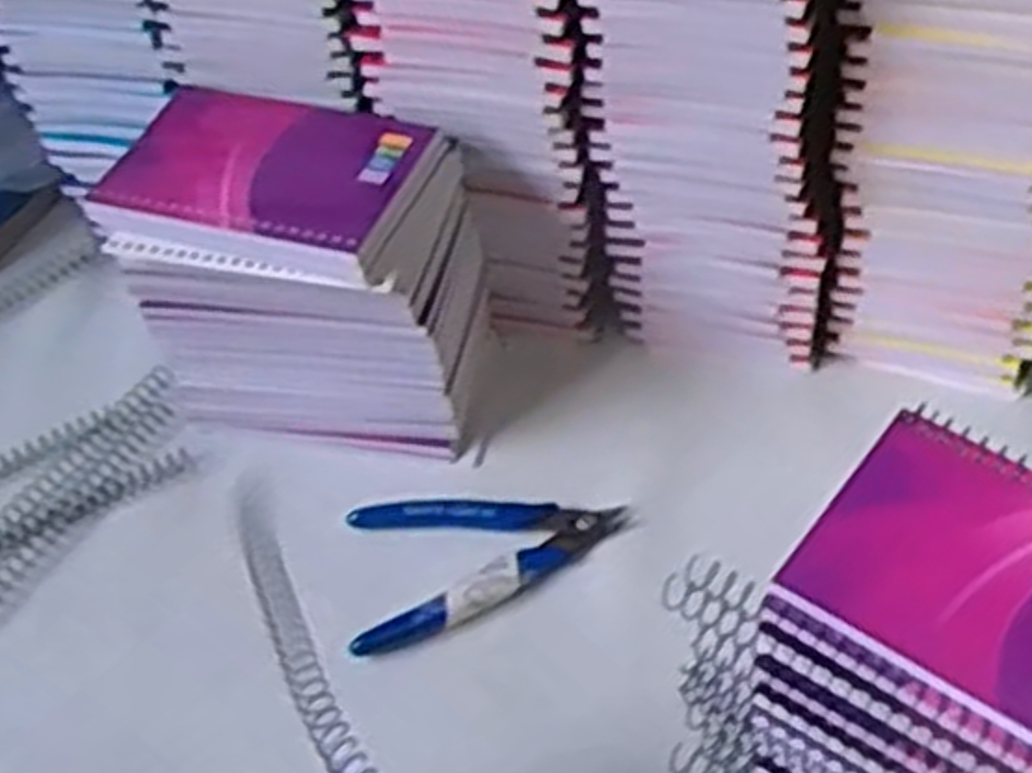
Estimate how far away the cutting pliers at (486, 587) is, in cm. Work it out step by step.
Edge pixels: (346, 521), (628, 517)
Real size parallel to the image plane ≈ 12.2 cm
Apparent size = √((628 - 346)² + (521 - 517)²) = 282 px
Focal length ≈ 1300 px
Distance from the camera = focal length · real size / apparent size = 1300 · 12.2 / 282 = 56.2 cm
